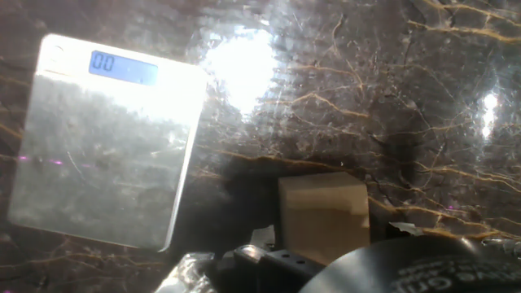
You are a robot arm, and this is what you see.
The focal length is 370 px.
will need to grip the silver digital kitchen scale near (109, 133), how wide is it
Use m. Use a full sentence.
The breadth of the silver digital kitchen scale near (109, 133) is about 0.104 m.
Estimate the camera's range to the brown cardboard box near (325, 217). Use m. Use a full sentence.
Relative to the camera, the brown cardboard box near (325, 217) sits at a depth of 0.214 m.
